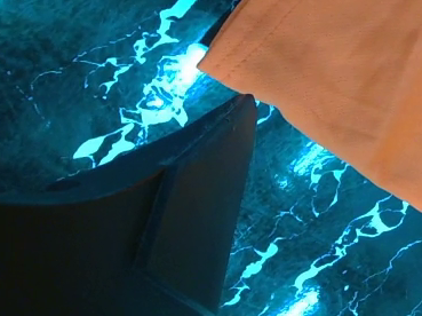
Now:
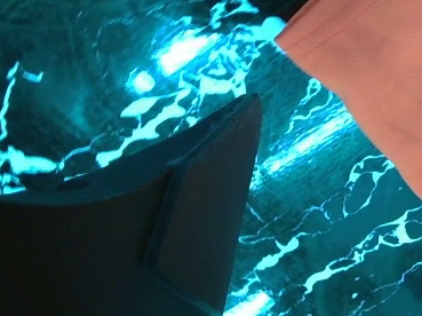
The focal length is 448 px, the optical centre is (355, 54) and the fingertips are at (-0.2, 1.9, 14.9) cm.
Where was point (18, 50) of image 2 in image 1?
out of view
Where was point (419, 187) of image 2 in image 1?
[379, 179]
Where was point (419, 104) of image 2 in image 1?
[355, 102]
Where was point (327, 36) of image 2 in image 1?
[247, 53]
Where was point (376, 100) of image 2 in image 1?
[310, 104]
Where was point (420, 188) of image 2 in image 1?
[381, 180]
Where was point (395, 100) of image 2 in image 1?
[330, 101]
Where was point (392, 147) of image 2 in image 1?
[340, 145]
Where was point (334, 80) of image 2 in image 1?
[264, 93]
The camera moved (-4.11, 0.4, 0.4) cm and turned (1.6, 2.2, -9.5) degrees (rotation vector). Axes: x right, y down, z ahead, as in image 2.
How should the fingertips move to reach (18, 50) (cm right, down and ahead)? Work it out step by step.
Same point in image 1: out of view, so can't triangulate
Estimated depth ≈ 16.8 cm
Right of the camera ≈ -12.8 cm
Down from the camera ≈ -0.1 cm
From the fingertips = (right, down, depth) - fingertips = (-12.8, -0.1, 16.8) - (-0.2, 1.9, 14.9) = (-12.6, -2.0, 1.9) cm
Is that point where the fingertips would close? no
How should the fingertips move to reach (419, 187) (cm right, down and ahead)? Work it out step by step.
Same point in image 1: (379, 179)
Lens distortion: small
Without the rotation = (379, 179) rotated by (-1.6, -2.2, 9.5) degrees = (340, 193)
Shift in x = 340 - 419 = -79 px
Pixels from centre = 340 - 355 = -15 px
Depth = (focal length * move right - pixels from centre * move ahead) / shift = (448 * (-4.11) - (-15) * 0.4) / (-79) = (-1841.28 - (-6)) / (-79) = -1835.28 / (-79) = 23.2 cm
Right of the camera = (x - centre x) * depth / focal length = (419 - 355) * 23.2 / 448 = 3.3 cm
Down from the camera = (y - centre y) * depth / focal length = (187 - 54) * 23.2 / 448 = 6.9 cm
From the fingertips = (right, down, depth) - fingertips = (3.3, 6.9, 23.2) - (-0.2, 1.9, 14.9) = (3.5, 5.0, 8.3) cm
Is that point where the fingertips would close? no
